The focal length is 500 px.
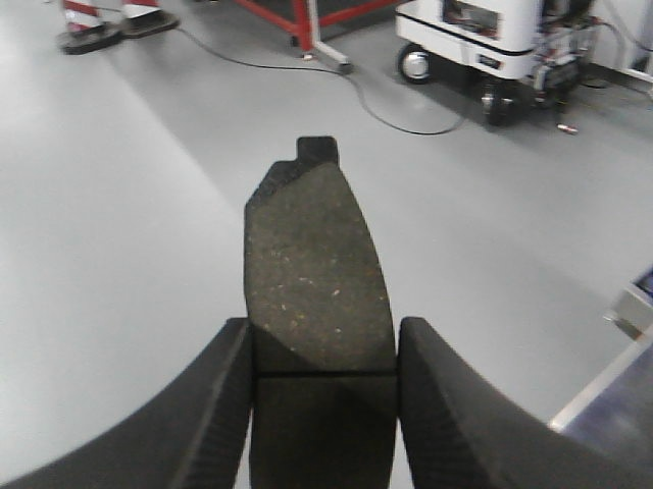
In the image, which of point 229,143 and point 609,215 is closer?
point 609,215

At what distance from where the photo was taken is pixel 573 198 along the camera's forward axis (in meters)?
1.680

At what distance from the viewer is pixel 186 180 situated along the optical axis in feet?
6.439

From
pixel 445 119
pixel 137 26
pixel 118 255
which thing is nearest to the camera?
pixel 118 255

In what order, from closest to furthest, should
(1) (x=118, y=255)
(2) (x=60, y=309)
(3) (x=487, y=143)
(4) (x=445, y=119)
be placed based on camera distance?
(2) (x=60, y=309) < (1) (x=118, y=255) < (3) (x=487, y=143) < (4) (x=445, y=119)

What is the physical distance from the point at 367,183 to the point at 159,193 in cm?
78.6

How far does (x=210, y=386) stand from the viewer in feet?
0.289

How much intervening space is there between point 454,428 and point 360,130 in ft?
6.896

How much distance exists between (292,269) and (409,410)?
0.140ft

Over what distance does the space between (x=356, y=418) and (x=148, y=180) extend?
2010mm

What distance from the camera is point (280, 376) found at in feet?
0.376

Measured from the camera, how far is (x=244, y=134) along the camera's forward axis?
2180 millimetres

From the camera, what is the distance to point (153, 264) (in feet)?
5.312

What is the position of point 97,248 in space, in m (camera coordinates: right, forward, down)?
(-0.764, 1.702, 0.063)

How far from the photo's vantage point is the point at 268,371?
11.5 cm

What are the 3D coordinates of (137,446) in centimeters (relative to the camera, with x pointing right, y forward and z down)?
(-2.6, 7.0, 3.0)

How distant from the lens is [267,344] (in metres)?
0.117

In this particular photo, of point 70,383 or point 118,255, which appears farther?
point 118,255

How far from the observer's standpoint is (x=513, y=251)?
5.009 ft

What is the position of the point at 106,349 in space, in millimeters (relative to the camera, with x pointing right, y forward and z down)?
(-594, 1382, 329)

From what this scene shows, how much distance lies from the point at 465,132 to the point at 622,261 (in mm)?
802

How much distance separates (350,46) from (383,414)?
9.410ft

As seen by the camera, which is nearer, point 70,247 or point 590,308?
point 590,308
